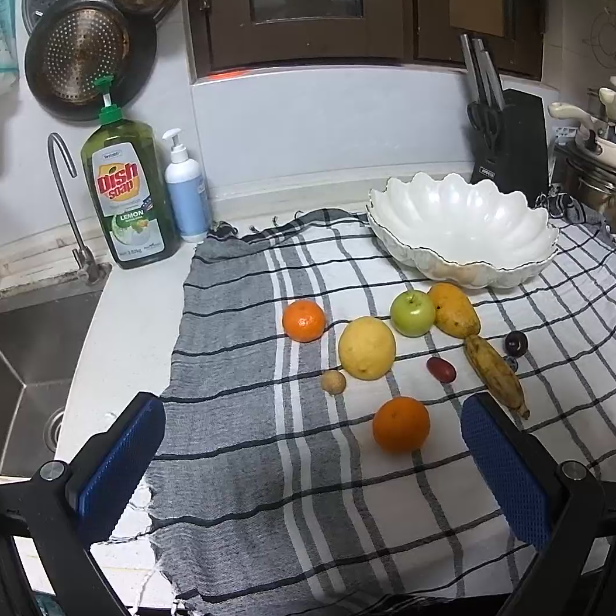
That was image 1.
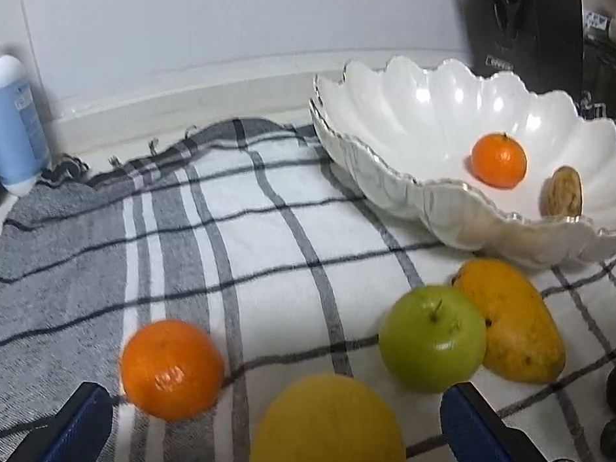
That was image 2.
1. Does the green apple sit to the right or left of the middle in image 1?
right
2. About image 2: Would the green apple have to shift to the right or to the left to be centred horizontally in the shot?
left
